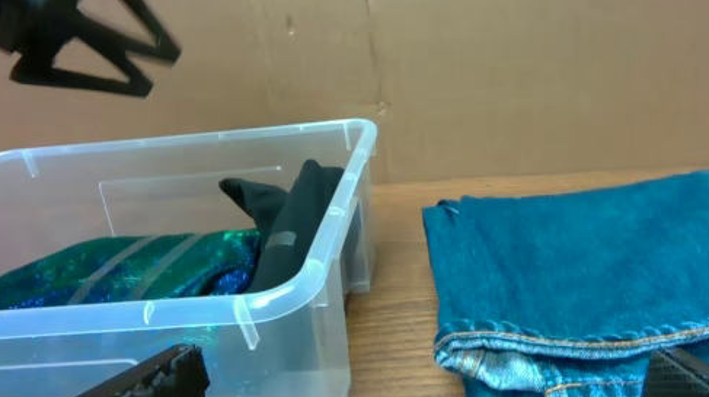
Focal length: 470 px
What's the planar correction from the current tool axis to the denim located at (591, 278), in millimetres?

right by 118mm, down by 120mm

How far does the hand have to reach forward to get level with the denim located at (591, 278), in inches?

approximately 8.3in

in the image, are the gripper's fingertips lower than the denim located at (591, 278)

yes

